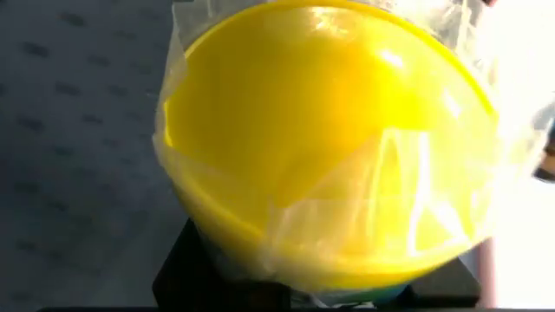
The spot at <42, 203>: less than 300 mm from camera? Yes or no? yes
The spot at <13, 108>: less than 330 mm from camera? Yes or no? yes
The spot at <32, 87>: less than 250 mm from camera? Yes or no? yes
